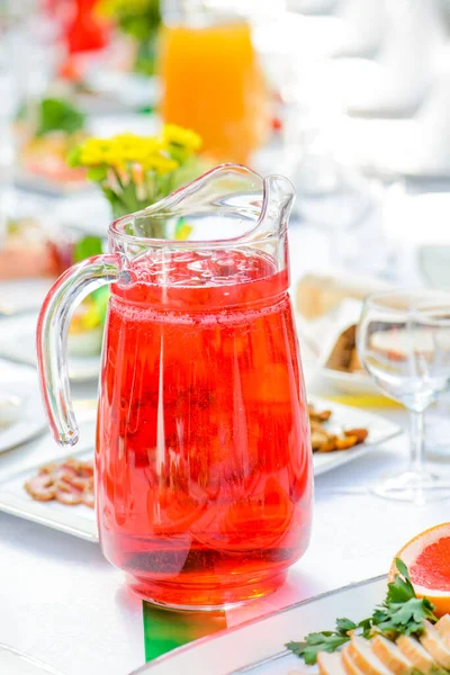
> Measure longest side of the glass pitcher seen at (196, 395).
9.2 inches
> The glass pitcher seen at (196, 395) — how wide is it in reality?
5.6 inches
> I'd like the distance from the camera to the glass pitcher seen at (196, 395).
36.2 inches
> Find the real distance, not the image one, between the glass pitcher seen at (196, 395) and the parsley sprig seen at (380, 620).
6.3 inches
